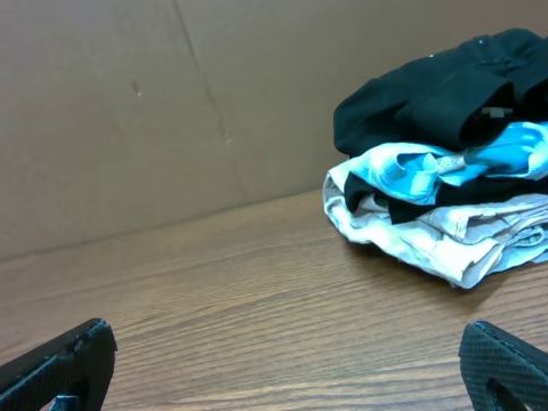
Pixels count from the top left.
The camera sees the surface at column 530, row 133 at a depth of twelve inches.
From where the picture was taken, the surface at column 500, row 315 is about twelve inches away.
Of the surface at column 27, row 242 and the surface at column 474, row 53, the one nearer the lens is the surface at column 474, row 53.
Of the surface at column 297, row 145 and the surface at column 123, row 312, the lower depth value goes to the surface at column 123, row 312.
The depth of the surface at column 428, row 37 is twenty inches.
